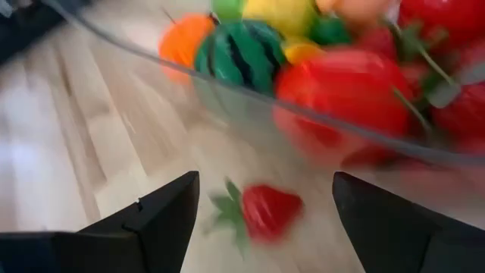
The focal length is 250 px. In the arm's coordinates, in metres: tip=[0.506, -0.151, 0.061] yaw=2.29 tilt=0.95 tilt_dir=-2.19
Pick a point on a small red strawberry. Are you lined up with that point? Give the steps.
Small red strawberry: at (261, 211)
Where the gripper would land if lowered straight down: (279, 201)
Offset right in the image: about -0.007 m
Offset up in the image: about -0.007 m
Image right, in the arm's axes = (cos(yaw), sin(yaw)) = (cos(2.29), sin(2.29)) = (-0.659, 0.752)
Image up, in the arm's axes = (-sin(yaw), cos(yaw)) = (-0.752, -0.659)
Move = offset right * image right + offset up * image up = -0.007 * (-0.659, 0.752) + (-0.007) * (-0.752, -0.659) = (0.010, -0.001) m
Target = tip + move = (0.506, -0.151) + (0.010, -0.001) = (0.516, -0.152) m
Length of the move = sqrt(0.010^2 + (-0.001)^2) = 0.010 m
Lined up (within 0.02 m)? 0.010 < 0.02, so yes
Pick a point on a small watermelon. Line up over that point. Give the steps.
Small watermelon: at (239, 57)
Where the gripper would land if lowered straight down: (279, 201)
Offset right in the image: about -0.005 m
Offset up in the image: about 0.061 m
Image right, in the arm's axes = (cos(yaw), sin(yaw)) = (cos(2.29), sin(2.29)) = (-0.659, 0.752)
Image up, in the arm's axes = (-sin(yaw), cos(yaw)) = (-0.752, -0.659)
Move = offset right * image right + offset up * image up = -0.005 * (-0.659, 0.752) + 0.061 * (-0.752, -0.659) = (-0.043, -0.044) m
Target = tip + move = (0.506, -0.151) + (-0.043, -0.044) = (0.463, -0.195) m
Length of the move = sqrt((-0.043)^2 + (-0.044)^2) = 0.062 m
Lined up already (within 0.02 m)? 0.062 >= 0.02, so no
